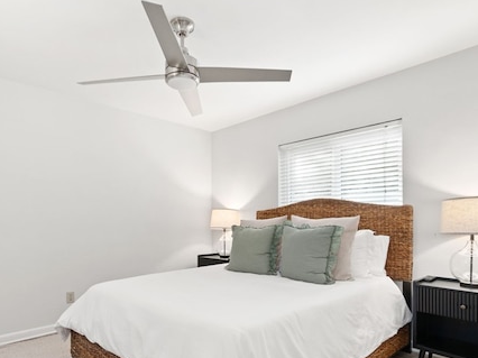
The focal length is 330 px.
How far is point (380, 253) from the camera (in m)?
2.93
